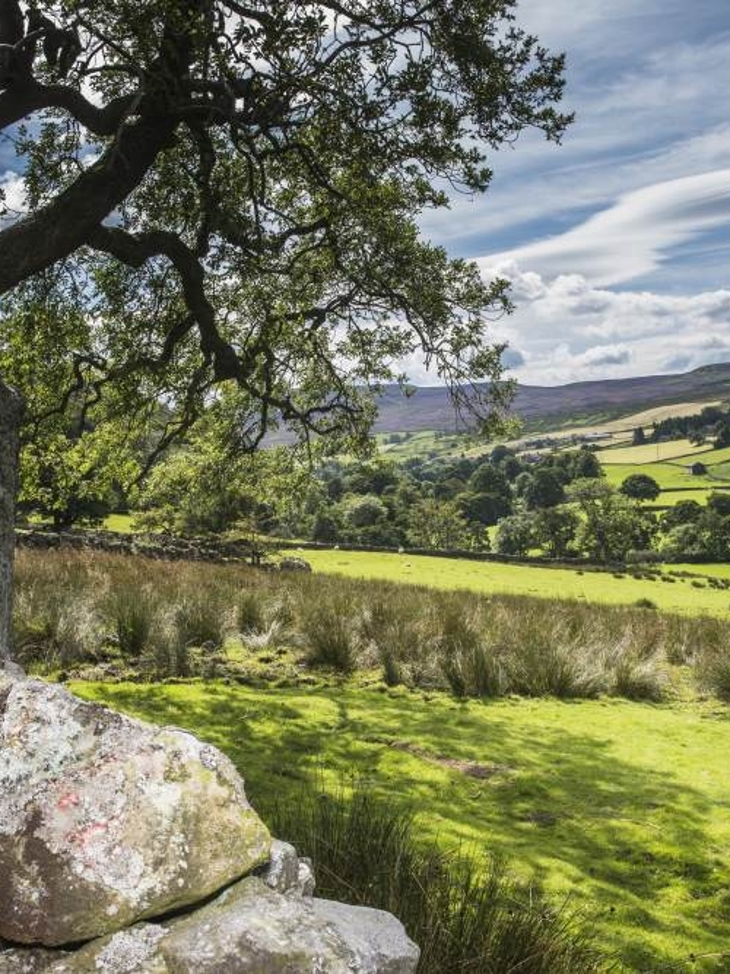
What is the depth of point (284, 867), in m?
1.686
